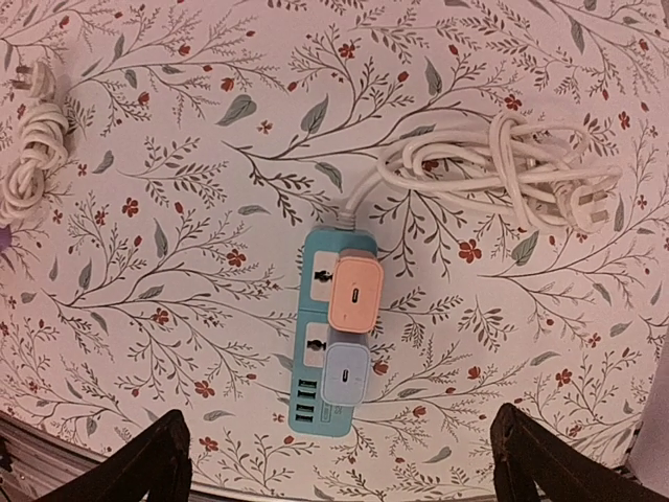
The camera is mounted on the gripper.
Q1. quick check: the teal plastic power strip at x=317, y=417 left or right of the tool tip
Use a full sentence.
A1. With respect to the fingers, the teal plastic power strip at x=317, y=417 is located on the left.

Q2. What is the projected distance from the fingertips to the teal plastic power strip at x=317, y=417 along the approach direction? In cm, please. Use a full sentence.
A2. Projected onto the approach axis, the distance from the fingertips to the teal plastic power strip at x=317, y=417 comes to 11.1 centimeters.

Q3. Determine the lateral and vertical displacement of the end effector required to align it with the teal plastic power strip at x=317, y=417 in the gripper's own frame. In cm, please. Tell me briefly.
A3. It's 1.5 centimeters left and 13.3 centimeters down.

